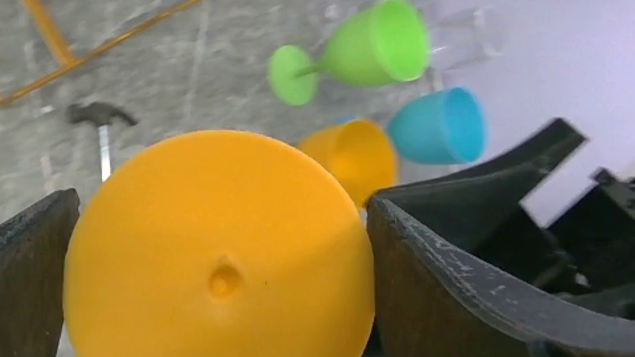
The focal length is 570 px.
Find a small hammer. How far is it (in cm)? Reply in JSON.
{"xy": [96, 113], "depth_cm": 53.2}
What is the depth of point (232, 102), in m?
0.640
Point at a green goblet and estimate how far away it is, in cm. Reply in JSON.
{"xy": [377, 49], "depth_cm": 54.3}
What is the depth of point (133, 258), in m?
0.129
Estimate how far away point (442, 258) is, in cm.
10.1
